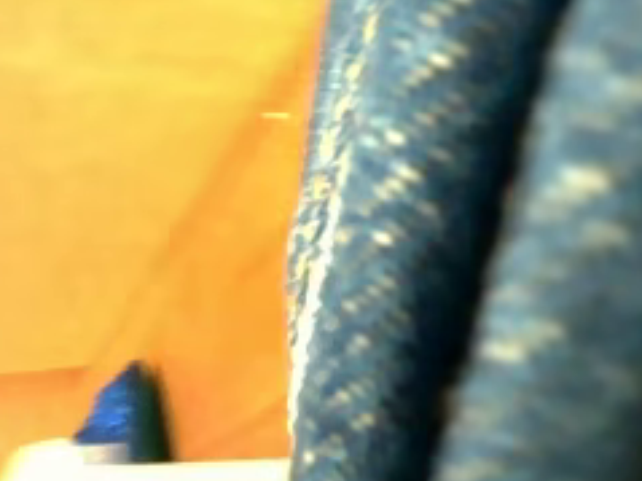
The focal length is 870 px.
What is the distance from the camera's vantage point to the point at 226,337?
1.769ft

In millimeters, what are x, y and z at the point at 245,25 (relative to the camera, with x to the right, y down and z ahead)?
(-34, -107, 450)

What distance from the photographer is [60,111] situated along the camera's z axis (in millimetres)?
518

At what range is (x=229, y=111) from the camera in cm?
53.2

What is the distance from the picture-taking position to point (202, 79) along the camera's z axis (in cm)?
49.5

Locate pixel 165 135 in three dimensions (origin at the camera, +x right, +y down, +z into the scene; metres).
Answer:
(-0.089, -0.063, 0.553)

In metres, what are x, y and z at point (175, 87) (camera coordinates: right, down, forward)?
(-0.075, -0.084, 0.503)

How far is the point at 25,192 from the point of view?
0.613 meters

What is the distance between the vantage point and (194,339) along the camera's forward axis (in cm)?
59.9

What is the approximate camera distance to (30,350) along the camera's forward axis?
976 mm

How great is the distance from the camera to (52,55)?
0.466 metres

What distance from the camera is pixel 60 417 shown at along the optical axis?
111.6 cm

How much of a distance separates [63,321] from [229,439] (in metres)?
0.408
